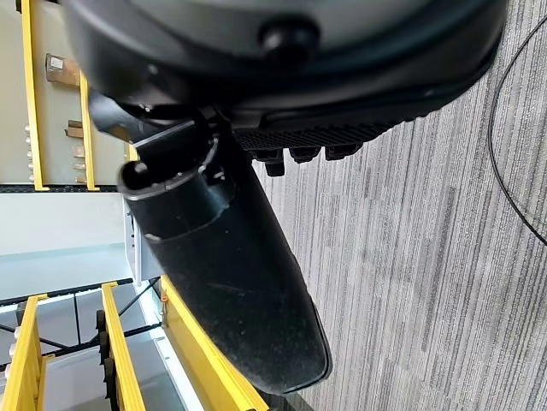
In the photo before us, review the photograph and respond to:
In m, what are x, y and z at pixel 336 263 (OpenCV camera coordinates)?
(0.197, 0.155, 0.811)

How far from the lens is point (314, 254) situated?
2.918ft

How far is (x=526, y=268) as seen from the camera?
0.457 metres

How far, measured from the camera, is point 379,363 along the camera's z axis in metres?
0.704

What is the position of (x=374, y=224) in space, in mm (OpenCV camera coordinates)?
(272, 29, 695)

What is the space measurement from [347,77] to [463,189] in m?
0.608

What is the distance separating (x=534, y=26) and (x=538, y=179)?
263mm

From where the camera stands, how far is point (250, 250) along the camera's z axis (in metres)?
0.077

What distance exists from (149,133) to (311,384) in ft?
0.349

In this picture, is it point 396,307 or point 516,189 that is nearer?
point 516,189

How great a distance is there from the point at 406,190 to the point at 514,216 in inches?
8.09

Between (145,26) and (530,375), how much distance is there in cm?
71.6

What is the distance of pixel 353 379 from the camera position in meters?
0.778

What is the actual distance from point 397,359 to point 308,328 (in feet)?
2.356

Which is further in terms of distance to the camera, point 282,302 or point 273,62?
point 282,302

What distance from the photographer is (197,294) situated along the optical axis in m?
0.079

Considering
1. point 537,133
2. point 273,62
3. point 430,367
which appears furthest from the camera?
point 430,367

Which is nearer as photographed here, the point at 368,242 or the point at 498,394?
the point at 498,394

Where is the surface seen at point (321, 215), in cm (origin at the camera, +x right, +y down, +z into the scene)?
(15.9, 0.4, 85.4)

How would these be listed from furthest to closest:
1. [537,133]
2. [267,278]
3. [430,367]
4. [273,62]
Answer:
[430,367] → [537,133] → [267,278] → [273,62]

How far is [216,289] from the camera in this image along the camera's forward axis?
7.8 cm

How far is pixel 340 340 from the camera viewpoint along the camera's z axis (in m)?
0.812

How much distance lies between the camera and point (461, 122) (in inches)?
20.67
